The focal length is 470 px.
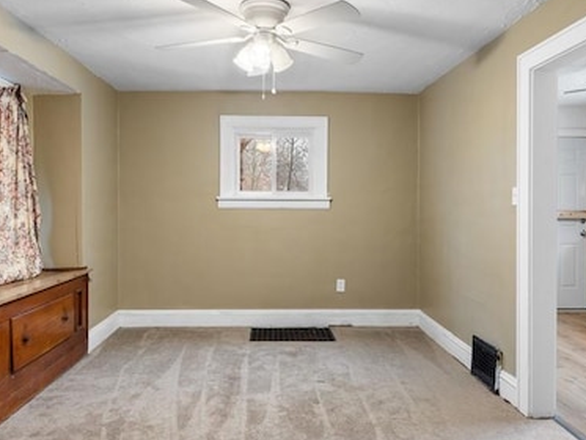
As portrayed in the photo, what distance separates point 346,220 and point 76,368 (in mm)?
2653

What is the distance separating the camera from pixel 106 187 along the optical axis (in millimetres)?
4113

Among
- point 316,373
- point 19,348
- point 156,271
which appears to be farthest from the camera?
point 156,271

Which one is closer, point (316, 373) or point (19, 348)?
point (19, 348)

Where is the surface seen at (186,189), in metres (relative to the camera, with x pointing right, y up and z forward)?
(-1.03, 0.30, 4.48)

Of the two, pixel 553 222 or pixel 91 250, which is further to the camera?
pixel 91 250

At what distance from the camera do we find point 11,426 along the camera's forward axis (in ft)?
8.04

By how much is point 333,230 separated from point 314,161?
0.70 metres

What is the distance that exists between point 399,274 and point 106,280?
275 centimetres

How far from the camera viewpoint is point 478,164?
334 cm

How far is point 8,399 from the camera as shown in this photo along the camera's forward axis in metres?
2.56

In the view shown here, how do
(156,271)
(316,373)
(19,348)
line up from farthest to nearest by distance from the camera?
(156,271) → (316,373) → (19,348)

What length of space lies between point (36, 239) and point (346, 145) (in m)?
2.81

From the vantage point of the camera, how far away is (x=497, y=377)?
303cm

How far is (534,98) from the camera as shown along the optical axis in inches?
105

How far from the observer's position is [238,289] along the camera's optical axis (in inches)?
180

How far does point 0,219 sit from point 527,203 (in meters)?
3.19

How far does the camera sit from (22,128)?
323 centimetres

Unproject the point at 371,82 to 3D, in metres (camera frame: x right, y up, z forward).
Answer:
(0.68, 1.21, 4.16)

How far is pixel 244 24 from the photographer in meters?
2.59

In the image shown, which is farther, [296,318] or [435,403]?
[296,318]

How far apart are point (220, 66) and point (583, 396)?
332cm

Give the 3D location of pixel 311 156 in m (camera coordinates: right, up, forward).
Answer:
(0.18, 0.63, 4.66)
